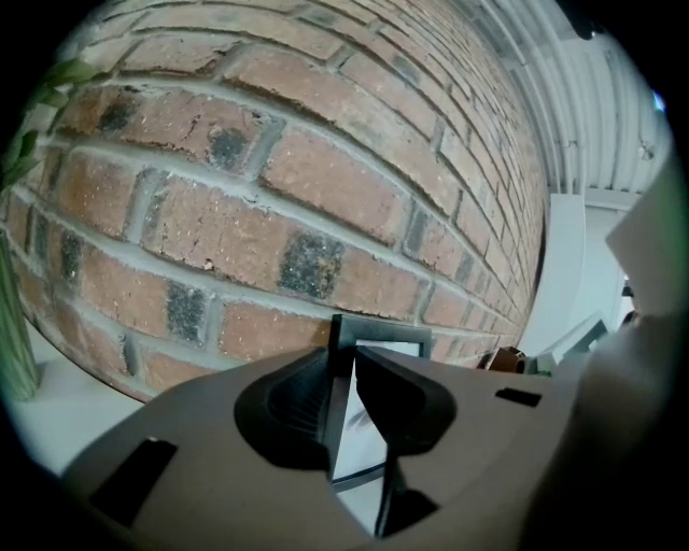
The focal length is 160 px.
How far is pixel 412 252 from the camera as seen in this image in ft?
0.446

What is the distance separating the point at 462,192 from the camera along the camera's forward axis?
0.152 m

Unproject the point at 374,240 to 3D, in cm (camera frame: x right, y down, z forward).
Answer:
(2.3, -2.4, 11.7)

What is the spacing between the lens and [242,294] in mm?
88

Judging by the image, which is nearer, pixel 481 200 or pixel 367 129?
pixel 367 129

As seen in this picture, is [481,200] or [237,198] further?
[481,200]

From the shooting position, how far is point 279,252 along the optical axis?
0.092m

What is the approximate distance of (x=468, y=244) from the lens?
177mm

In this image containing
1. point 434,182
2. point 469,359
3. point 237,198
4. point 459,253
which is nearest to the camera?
point 237,198

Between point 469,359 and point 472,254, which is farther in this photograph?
point 469,359

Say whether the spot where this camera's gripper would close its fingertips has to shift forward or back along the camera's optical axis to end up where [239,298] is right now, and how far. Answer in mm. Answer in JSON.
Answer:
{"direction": "back", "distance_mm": 22}

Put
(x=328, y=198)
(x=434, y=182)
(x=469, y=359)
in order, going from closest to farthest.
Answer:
(x=328, y=198), (x=434, y=182), (x=469, y=359)

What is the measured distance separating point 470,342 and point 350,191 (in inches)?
13.88

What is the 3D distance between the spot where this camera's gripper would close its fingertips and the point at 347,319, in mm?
21

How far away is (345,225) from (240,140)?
84 millimetres

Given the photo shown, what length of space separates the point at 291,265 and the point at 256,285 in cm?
2.4

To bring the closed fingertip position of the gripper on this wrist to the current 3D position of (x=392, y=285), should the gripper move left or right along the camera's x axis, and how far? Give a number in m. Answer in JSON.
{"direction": "right", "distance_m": 0.034}

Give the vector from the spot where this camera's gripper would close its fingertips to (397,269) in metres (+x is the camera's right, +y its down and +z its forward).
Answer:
(0.038, -0.056, 0.023)

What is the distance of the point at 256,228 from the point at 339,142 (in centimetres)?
7.8

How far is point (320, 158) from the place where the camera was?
89 millimetres

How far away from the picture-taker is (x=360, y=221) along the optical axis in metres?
0.109

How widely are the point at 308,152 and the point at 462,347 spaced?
35.5cm

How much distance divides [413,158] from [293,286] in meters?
0.143

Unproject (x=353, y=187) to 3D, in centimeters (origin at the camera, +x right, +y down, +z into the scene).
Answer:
(0.7, -5.8, 10.2)

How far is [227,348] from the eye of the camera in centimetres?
9.0

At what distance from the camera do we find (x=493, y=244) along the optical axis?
0.707ft

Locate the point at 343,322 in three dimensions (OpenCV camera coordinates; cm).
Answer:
(0.1, 3.6, 11.3)
